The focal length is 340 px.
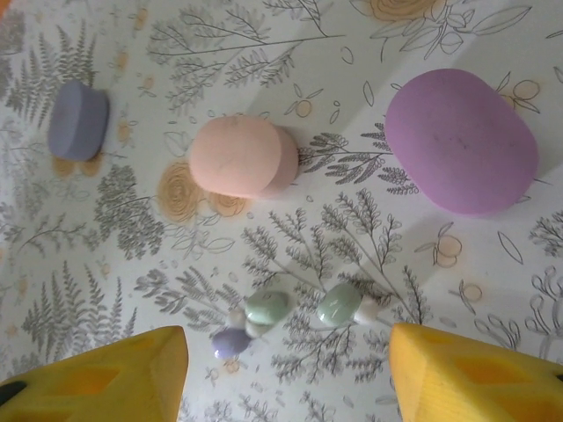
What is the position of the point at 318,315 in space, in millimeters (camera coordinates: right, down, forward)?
(16, 48, 158)

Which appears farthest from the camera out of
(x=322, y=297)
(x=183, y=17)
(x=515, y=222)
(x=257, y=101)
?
(x=183, y=17)

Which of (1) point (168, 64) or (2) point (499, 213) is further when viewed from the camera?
(1) point (168, 64)

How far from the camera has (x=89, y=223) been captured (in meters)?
0.272

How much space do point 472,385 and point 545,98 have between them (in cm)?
12.3

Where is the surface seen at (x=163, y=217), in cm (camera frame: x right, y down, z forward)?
(-8.1, 0.5, 23.0)

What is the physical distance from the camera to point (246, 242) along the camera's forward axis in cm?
19.5

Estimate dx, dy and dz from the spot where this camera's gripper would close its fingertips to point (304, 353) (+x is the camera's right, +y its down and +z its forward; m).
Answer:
(0.009, 0.036, 0.079)

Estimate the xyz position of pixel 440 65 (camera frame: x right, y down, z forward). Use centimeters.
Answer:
(6.9, -6.5, 15.1)

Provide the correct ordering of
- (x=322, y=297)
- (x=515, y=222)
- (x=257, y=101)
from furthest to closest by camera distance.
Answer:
1. (x=257, y=101)
2. (x=322, y=297)
3. (x=515, y=222)

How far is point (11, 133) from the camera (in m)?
0.350

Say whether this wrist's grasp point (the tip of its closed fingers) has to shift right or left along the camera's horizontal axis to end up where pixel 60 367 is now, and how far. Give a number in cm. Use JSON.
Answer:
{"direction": "left", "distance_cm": 4.7}

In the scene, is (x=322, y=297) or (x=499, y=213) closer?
(x=499, y=213)

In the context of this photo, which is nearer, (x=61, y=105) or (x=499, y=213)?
(x=499, y=213)

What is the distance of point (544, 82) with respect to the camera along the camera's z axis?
0.132 m

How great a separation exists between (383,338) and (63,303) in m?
0.261

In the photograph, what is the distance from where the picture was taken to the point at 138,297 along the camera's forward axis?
236mm

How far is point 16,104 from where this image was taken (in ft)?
1.152

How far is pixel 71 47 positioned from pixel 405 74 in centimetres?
30.0

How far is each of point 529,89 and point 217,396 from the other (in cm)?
21.5

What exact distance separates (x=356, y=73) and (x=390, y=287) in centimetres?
10.5

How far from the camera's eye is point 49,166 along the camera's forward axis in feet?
1.010

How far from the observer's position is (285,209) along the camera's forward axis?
184 mm

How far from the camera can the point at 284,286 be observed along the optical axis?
18.1 cm

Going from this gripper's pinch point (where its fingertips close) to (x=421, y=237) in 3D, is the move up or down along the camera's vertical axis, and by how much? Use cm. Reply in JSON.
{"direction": "up", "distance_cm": 2.4}

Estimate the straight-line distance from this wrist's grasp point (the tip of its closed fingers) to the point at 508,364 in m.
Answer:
0.051
